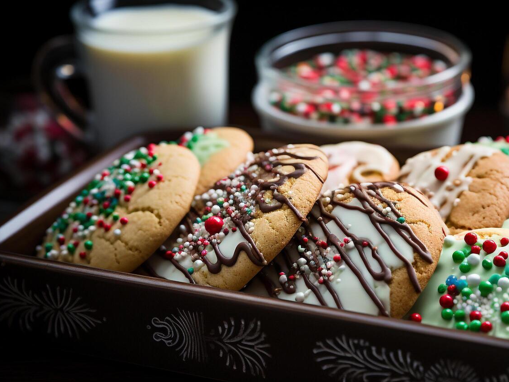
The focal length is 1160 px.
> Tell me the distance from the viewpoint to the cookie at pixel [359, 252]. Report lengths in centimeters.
47.5 centimeters
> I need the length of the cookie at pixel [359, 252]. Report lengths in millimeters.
86 millimeters
